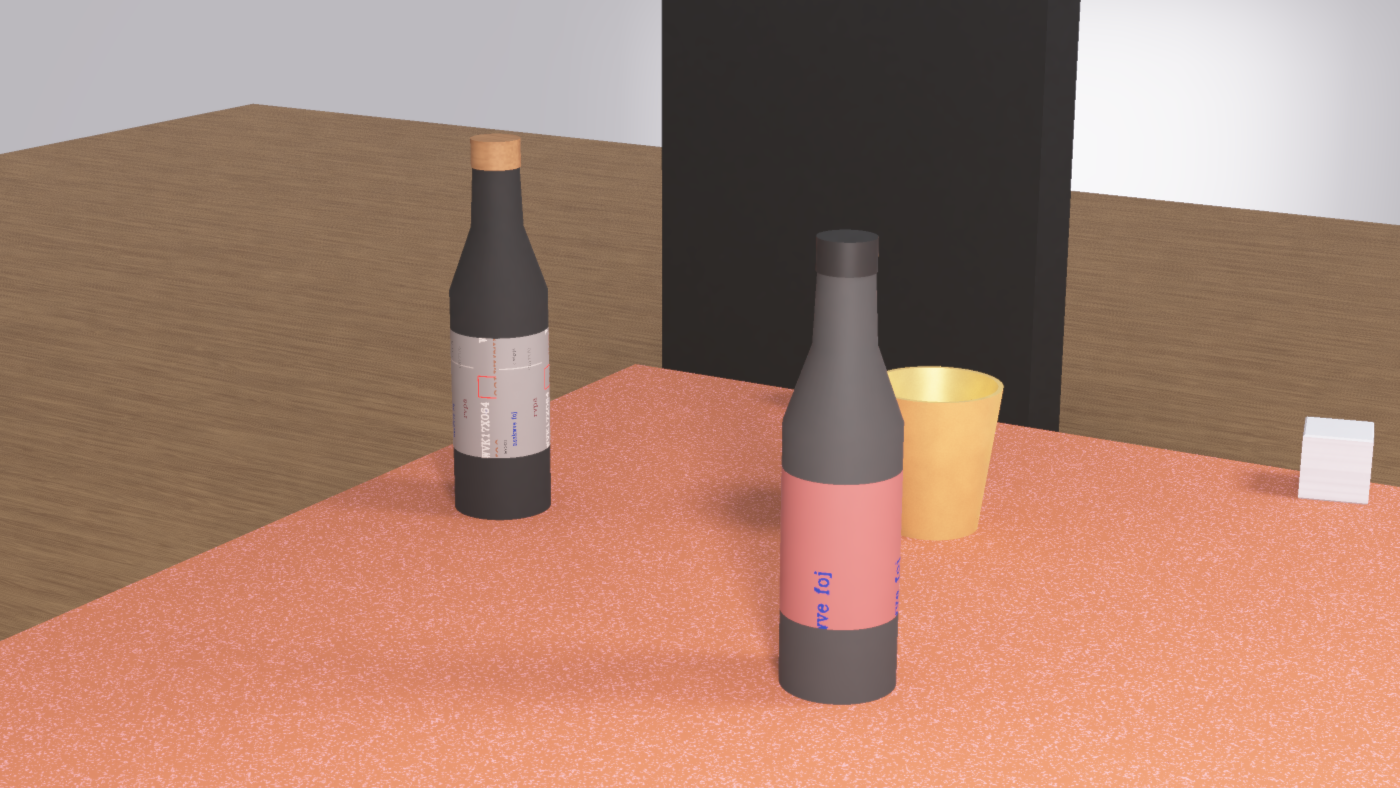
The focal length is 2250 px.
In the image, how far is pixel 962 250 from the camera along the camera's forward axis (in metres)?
3.750

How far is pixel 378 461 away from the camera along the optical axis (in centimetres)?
378.1

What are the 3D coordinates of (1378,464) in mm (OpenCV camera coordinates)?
(1143, 119, 3787)

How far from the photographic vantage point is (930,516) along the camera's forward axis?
1.340 meters

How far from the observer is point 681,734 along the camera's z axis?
108.2 centimetres

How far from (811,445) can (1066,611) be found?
0.233 metres

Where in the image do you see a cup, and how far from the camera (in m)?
(945,447), 1.321 m

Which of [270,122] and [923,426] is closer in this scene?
[923,426]

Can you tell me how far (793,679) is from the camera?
44.25 inches

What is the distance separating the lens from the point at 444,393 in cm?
417.5

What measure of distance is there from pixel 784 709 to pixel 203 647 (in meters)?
0.312

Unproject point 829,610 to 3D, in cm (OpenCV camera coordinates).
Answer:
(6.3, 10.6, 110.2)

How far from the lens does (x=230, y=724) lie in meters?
1.091

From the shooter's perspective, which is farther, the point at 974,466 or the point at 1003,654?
the point at 974,466

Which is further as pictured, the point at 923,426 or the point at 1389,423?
the point at 1389,423

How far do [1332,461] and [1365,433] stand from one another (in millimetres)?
28

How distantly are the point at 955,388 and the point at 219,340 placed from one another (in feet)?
10.989

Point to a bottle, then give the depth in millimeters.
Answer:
[499, 348], 1347 millimeters

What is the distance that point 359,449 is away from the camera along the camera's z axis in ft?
12.612
